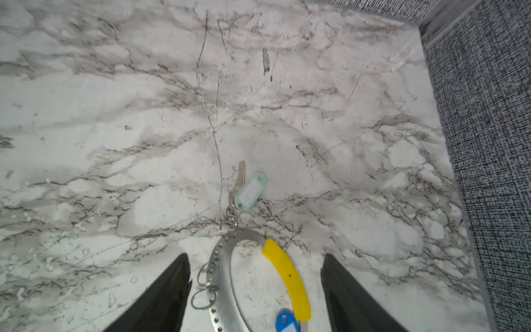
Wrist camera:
Would moving the gripper to the right take it away from the pale key @ (x=240, y=178)? (yes/no)
yes

Which direction should the gripper move sideways to give the blue key @ (x=286, y=321) a wide berth?
left

To reach the pale key @ (x=240, y=178) in this image, which way should the blue key @ (x=286, y=321) go vertically?
up

